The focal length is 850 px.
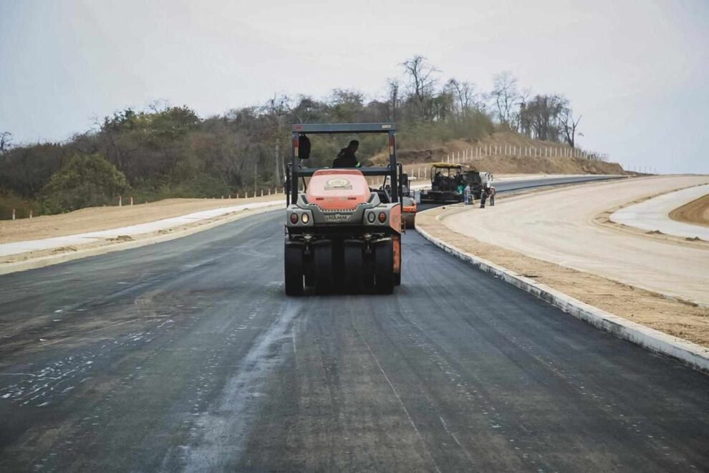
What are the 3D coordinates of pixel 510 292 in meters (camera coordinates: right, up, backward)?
(2.66, -0.94, -14.54)

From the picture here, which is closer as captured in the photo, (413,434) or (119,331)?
(413,434)

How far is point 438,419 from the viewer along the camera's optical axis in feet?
20.7

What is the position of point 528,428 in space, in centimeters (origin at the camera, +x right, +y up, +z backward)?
(124, -136, -607)

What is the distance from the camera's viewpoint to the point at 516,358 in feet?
28.4

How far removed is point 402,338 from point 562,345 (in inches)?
70.9

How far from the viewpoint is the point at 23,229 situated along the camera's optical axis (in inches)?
1645

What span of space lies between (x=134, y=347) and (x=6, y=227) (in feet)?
126

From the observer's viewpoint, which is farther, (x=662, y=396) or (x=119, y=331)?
(x=119, y=331)

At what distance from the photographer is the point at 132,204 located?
2621 inches

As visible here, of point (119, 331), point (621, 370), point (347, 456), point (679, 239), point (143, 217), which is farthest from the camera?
point (143, 217)

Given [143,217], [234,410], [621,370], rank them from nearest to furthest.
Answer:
[234,410] → [621,370] → [143,217]

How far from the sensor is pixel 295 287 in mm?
14258

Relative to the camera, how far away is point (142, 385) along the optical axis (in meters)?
7.51

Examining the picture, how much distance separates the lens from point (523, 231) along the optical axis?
1629 inches

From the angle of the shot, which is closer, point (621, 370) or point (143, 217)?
point (621, 370)

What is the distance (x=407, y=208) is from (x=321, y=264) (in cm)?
1916

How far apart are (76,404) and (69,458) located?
4.77 feet

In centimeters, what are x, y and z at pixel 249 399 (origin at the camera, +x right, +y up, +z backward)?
(-85, -132, -693)

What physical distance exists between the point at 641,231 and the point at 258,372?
3717cm

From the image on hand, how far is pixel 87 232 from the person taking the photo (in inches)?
1346

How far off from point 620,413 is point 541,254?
2186cm

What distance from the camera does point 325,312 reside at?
40.0ft
